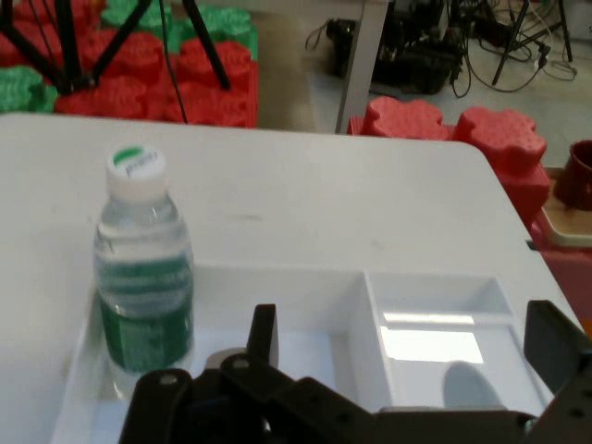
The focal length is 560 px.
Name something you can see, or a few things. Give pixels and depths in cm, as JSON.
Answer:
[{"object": "box", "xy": [370, 291], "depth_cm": 40.8}]

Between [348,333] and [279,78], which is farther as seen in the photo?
[279,78]

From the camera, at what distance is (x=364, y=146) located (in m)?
0.694

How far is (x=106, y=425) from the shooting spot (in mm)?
389

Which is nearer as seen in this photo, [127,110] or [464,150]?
[464,150]

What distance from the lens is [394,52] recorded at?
1908mm

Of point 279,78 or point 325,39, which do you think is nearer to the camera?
point 279,78

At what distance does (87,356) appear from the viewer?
354 mm

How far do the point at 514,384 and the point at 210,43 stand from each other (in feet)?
2.048

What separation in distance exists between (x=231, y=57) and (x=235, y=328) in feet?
2.034

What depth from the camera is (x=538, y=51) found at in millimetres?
2326

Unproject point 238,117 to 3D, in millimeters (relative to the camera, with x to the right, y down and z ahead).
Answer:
(-85, -152, 817)

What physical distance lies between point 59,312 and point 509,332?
0.356 meters

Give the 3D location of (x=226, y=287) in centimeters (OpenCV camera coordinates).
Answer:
(-5.4, 5.0, 42.5)

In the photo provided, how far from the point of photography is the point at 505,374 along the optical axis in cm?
39.0

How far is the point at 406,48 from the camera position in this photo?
1930 millimetres

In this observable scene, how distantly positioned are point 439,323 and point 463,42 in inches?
74.24

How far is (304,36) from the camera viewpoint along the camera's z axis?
2243 mm
